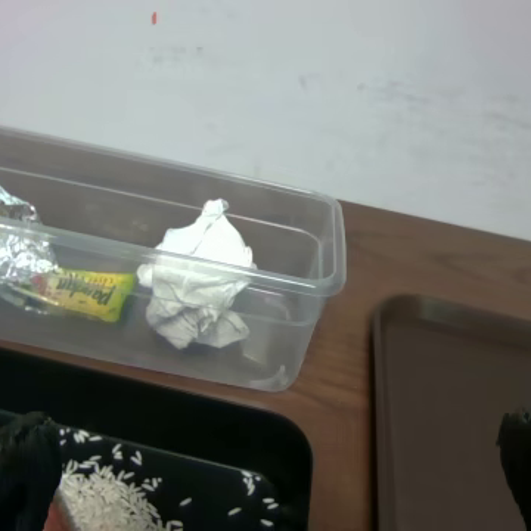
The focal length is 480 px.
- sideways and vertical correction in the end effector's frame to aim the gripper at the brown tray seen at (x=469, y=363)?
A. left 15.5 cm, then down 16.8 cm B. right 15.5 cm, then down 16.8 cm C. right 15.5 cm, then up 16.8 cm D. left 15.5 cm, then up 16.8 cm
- B. right 15.5 cm, then down 16.8 cm
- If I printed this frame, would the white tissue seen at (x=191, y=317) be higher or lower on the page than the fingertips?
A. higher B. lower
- A. higher
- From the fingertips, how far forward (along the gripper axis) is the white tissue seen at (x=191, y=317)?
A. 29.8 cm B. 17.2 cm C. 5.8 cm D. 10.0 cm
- B. 17.2 cm
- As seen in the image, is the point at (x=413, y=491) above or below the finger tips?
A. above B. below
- B. below
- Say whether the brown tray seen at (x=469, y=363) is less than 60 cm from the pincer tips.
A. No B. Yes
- B. Yes
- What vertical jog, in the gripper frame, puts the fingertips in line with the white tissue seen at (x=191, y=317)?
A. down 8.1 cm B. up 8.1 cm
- A. down 8.1 cm
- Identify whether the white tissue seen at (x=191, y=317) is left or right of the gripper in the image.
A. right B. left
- B. left
